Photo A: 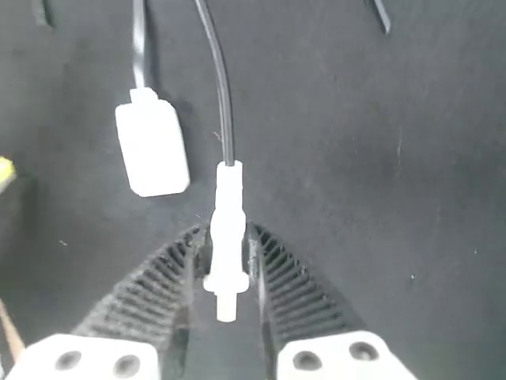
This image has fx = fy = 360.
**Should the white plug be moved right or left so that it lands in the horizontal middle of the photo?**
Right

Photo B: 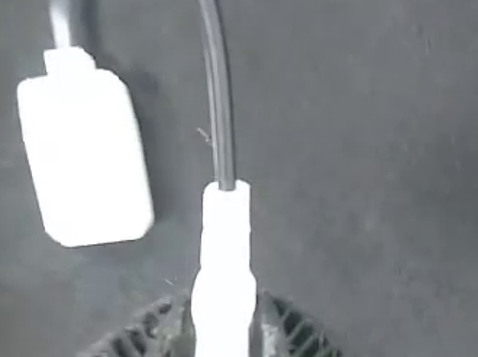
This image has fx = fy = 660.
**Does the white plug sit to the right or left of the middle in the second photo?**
Left

